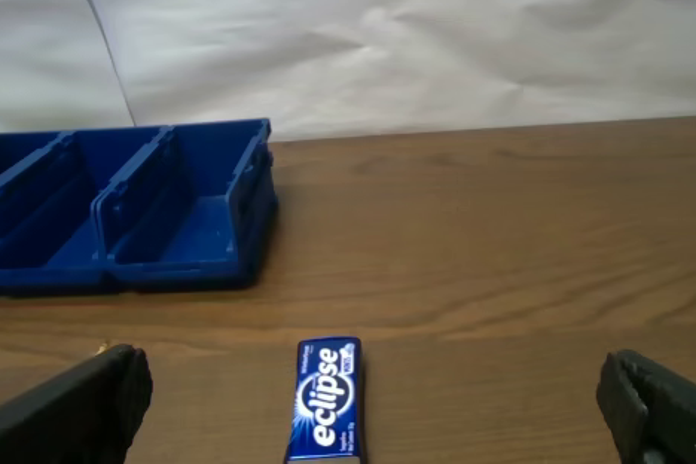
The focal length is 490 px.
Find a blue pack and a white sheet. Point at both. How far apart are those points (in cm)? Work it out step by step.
Blue pack: pixel (324, 397), depth ≈ 25.9 cm
White sheet: pixel (470, 33), depth ≈ 55.9 cm
Difference across the image ≈ 32.7 cm
Depth difference = 55.9 − 25.9 = 30.0 cm
Total distance = √(difference across the image² + depth difference²) = √(32.7² + 30.0²) = 44.4 cm
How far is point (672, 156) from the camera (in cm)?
52.7
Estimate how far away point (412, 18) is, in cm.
54.7
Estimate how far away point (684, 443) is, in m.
0.07
